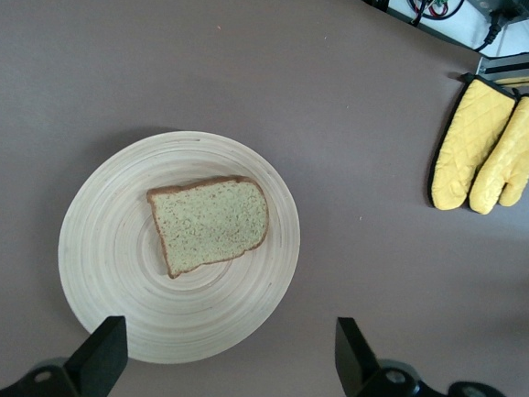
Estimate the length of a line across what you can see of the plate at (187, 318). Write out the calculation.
Actual size ≈ 30.0 cm
Edges: (83, 186), (275, 306)
Apparent size = √((275 - 83)² + (306 - 186)²) = 226 px
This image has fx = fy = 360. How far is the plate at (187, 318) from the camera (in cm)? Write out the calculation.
Distance from the camera = focal length · actual size / apparent size = 360 · 30.0 / 226 = 47.8 cm
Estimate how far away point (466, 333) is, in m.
0.755
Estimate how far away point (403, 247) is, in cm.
63.2
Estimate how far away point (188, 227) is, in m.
0.439
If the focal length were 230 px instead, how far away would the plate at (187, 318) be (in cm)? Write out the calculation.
Distance from the camera = focal length · actual size / apparent size = 230 · 30.0 / 226 = 30.5 cm
